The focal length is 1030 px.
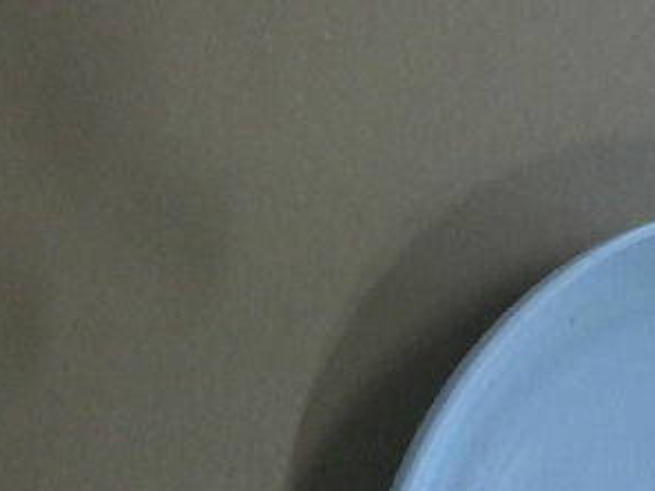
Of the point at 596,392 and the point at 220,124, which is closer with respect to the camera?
the point at 220,124

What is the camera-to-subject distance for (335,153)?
0.777 feet

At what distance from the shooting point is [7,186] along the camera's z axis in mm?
212

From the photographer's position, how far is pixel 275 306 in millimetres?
237

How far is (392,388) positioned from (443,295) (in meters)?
0.026

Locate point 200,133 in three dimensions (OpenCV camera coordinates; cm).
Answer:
(-2.7, -2.4, 22.5)

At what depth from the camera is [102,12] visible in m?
0.214

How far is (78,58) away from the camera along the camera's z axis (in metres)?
0.214

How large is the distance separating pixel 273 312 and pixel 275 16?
6.6 cm

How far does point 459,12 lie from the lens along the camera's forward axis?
9.57 inches

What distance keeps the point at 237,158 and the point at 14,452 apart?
2.98 inches

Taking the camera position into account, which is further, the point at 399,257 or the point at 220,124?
the point at 399,257

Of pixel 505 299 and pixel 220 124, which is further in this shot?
pixel 505 299

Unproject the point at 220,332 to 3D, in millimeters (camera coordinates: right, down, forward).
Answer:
(-23, 19, 233)

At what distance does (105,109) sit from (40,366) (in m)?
0.054

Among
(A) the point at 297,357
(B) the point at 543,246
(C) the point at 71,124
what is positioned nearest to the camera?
(C) the point at 71,124

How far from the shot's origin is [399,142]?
0.794 ft

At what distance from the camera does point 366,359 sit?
0.810 ft

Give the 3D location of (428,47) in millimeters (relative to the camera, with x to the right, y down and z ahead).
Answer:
(24, -47, 241)

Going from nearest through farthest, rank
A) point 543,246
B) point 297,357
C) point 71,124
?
point 71,124 → point 297,357 → point 543,246

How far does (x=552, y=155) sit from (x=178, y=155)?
95 mm

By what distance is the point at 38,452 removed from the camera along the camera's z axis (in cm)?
22.2

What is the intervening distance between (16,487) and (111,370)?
0.030m
